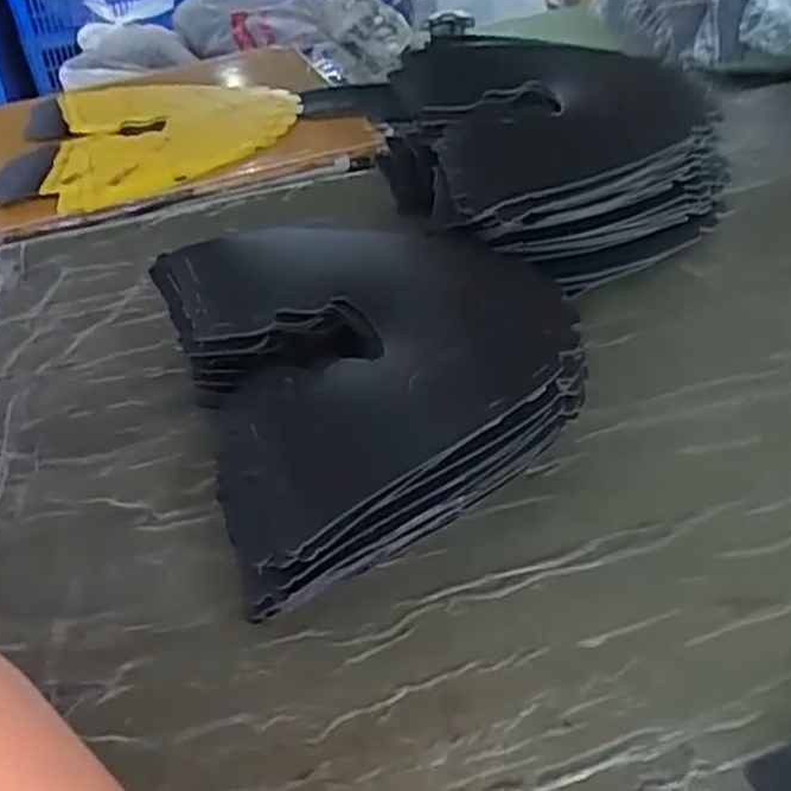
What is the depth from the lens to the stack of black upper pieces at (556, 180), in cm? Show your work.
Edges: (385, 169), (727, 167)
Physical size across the line of sight ≈ 29.0 cm
Apparent size = √((727 - 385)² + (169 - 167)²) = 342 px
Focal length ≈ 830 px
Depth = focal length · physical size / apparent size = 830 · 29.0 / 342 = 70.4 cm
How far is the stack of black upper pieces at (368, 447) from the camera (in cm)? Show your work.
Edges: (214, 442), (580, 335)
Physical size across the line of sight ≈ 23.2 cm
Apparent size = √((580 - 214)² + (442 - 335)²) = 381 px
Depth = focal length · physical size / apparent size = 830 · 23.2 / 381 = 50.5 cm
